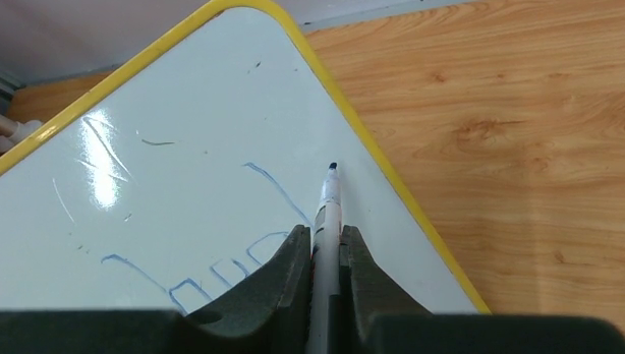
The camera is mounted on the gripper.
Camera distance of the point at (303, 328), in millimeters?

102 millimeters

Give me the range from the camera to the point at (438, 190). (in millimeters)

362 millimeters

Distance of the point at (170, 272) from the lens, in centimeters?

20.8 centimeters

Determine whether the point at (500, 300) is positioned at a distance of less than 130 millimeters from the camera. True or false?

false

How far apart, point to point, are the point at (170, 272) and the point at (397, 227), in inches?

4.3 inches

